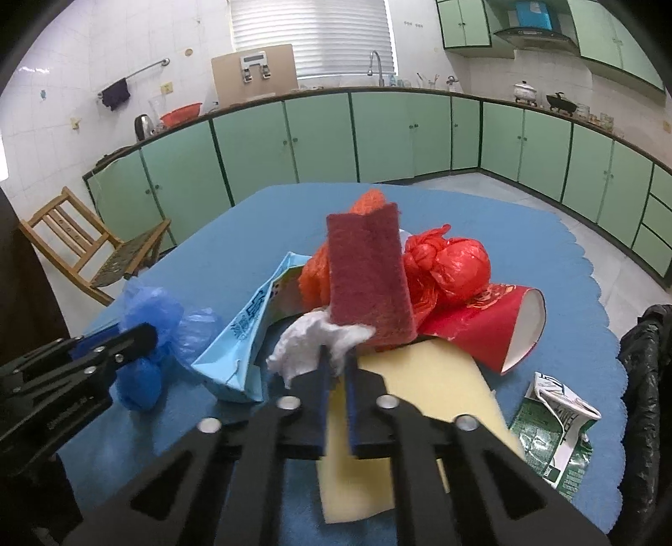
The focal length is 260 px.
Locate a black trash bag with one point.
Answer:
[647,378]

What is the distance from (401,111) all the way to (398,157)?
1.199ft

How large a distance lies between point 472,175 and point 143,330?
262.1cm

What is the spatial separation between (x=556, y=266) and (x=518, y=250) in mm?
52

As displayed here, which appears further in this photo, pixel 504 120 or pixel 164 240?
pixel 504 120

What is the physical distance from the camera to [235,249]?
0.32 m

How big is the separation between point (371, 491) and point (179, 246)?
0.41m

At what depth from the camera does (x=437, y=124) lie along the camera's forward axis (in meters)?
1.67

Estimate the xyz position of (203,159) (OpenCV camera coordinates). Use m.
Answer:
(-0.783, -0.744, 1.241)

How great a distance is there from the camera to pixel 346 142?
1.54 m

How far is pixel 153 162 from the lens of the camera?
109.2cm

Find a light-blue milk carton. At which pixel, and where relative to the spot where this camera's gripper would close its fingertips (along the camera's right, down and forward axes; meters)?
[247, 332], offset (-0.058, -0.007, 0.028)

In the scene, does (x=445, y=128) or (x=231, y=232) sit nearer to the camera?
(x=231, y=232)

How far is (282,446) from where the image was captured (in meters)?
0.06

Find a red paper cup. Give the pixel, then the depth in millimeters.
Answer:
[483,332], 115 millimeters

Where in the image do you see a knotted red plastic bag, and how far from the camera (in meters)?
(449, 261), 0.132 meters

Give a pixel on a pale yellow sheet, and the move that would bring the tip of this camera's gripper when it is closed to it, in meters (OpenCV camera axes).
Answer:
[419,386], offset (0.037, 0.009, -0.021)

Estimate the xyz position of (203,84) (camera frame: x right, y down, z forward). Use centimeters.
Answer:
(-98.5, -148.8, 127.0)

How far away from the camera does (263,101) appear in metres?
1.19

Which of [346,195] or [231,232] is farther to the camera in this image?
[346,195]

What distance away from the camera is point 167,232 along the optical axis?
137.8 centimetres

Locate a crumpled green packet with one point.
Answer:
[550,428]

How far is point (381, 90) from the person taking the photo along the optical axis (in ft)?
4.52
